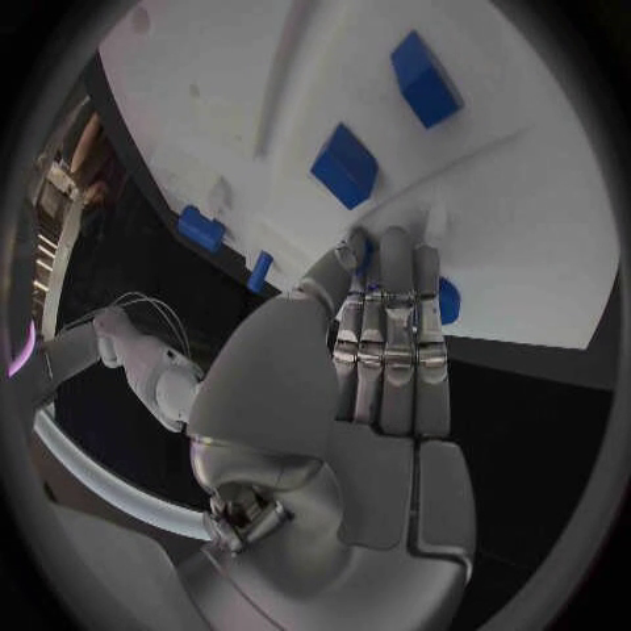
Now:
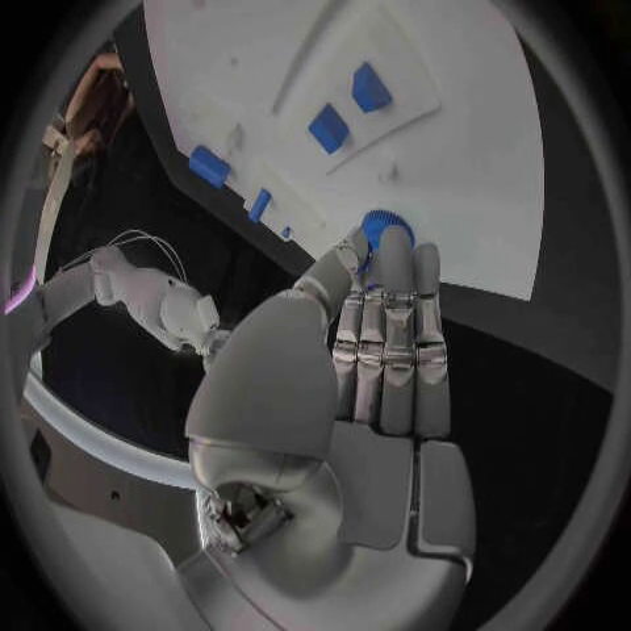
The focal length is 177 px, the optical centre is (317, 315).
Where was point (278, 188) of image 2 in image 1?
[281, 250]
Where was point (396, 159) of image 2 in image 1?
[449, 205]
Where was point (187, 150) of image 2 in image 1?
[178, 210]
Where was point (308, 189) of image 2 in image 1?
[317, 250]
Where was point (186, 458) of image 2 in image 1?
[202, 509]
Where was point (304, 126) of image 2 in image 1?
[304, 169]
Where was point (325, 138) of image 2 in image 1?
[339, 181]
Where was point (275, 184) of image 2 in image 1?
[277, 246]
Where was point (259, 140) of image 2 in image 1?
[249, 193]
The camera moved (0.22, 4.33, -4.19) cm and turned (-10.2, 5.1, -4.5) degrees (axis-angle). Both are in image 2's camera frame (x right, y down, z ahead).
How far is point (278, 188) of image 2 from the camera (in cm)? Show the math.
In image 1: (281, 250)
Lens distortion: too large to triangulate
Depth by eye ≈ 21.2 cm
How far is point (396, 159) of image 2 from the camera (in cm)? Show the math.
In image 1: (449, 205)
Lens distortion: too large to triangulate
Depth by eye ≈ 10.3 cm
